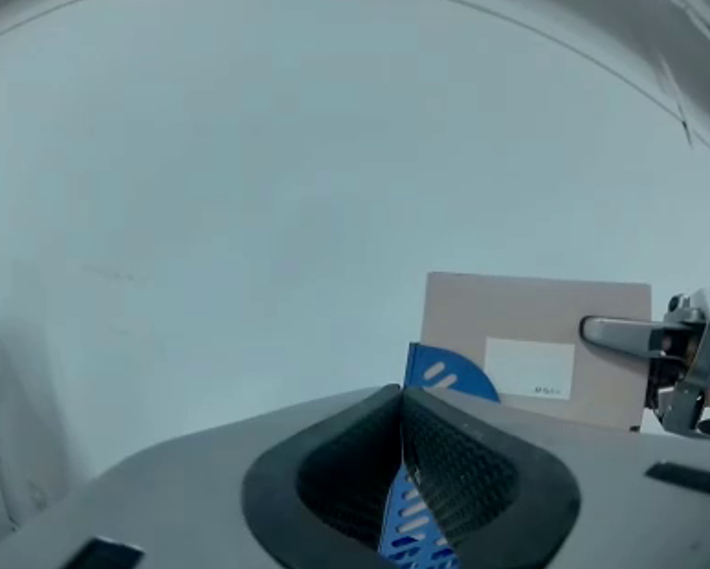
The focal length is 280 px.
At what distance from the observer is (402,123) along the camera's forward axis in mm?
586

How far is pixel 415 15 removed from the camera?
61.4 centimetres

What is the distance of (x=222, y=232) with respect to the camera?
1.814ft

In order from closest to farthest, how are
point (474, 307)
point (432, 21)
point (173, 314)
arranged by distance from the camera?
point (474, 307) → point (173, 314) → point (432, 21)

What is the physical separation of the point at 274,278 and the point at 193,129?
1.386ft

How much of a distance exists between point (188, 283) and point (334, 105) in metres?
0.517

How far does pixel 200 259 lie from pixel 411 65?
2.339 feet

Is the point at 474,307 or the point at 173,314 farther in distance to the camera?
the point at 173,314

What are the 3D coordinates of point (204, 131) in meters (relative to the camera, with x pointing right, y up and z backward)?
(-0.367, 0.352, -0.569)

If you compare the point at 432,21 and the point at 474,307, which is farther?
the point at 432,21

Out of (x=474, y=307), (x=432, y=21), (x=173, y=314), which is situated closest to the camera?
(x=474, y=307)

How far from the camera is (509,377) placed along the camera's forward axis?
0.250 m

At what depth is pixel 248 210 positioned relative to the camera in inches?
21.99

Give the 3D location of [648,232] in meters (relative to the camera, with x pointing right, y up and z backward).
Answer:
(0.944, 0.149, -0.595)

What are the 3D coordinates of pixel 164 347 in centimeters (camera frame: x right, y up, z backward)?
(-39.6, -13.6, -52.7)

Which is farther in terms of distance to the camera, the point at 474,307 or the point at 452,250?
the point at 452,250

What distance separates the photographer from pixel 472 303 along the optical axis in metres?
0.278

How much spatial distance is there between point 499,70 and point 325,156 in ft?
1.987

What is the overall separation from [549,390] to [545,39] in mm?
1189

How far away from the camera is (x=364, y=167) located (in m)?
0.574

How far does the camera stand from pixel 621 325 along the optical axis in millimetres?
183

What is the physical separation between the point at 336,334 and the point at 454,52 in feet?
2.740

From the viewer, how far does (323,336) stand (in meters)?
0.543
